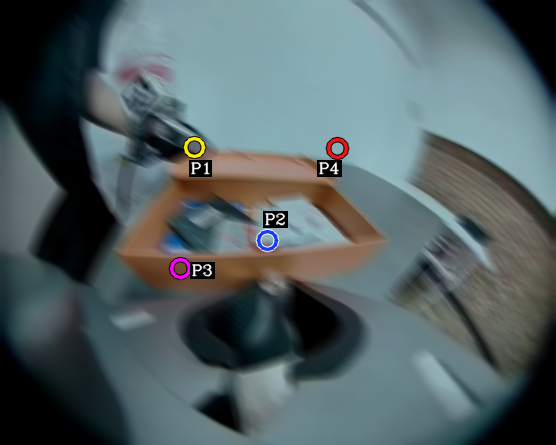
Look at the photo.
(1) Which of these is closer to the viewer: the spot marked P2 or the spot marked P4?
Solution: the spot marked P2
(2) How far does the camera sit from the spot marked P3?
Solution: about 3.8 in
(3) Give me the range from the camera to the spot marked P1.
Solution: about 7.7 in
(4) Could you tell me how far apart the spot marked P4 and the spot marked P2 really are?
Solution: about 36.9 in
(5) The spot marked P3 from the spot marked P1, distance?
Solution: about 8.2 in
